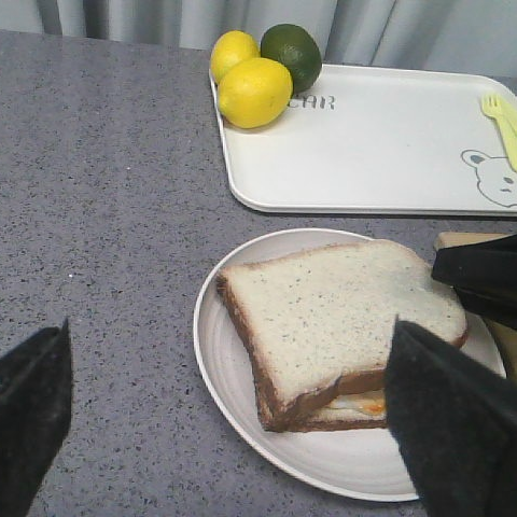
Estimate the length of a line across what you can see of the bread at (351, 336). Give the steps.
Real size ≈ 13.6 cm
Edge pixels: (250, 357), (463, 313)
Apparent size = √((463 − 250)² + (357 − 313)²) = 217 px
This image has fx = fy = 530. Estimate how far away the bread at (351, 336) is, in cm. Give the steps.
Depth = focal length × real size / apparent size = 530 × 13.6 / 217 = 33.2 cm
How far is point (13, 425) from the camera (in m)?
0.080
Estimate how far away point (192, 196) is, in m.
0.454
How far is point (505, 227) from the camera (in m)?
0.477
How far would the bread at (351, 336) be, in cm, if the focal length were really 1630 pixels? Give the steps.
Depth = focal length × real size / apparent size = 1630 × 13.6 / 217 = 102.2 cm
